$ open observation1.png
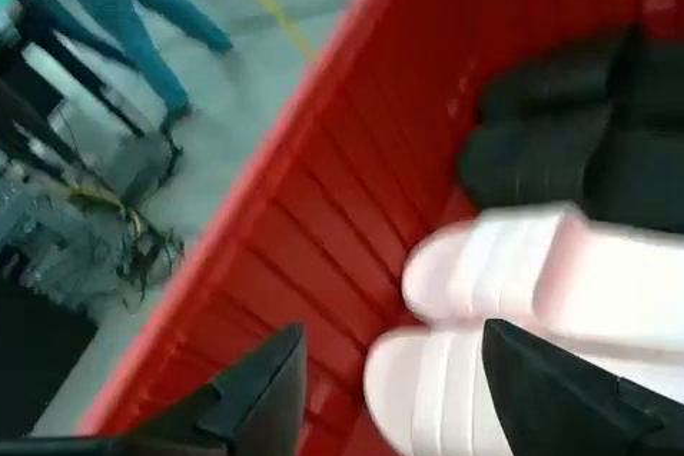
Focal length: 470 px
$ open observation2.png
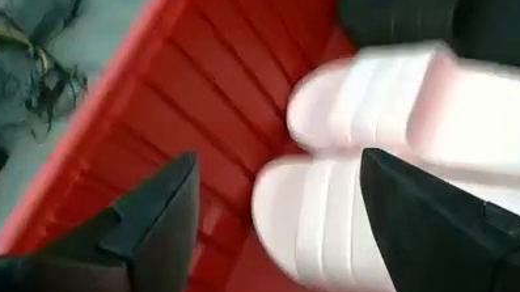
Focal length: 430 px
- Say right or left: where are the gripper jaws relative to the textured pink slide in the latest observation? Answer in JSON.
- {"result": "left"}
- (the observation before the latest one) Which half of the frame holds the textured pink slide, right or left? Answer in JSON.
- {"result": "right"}
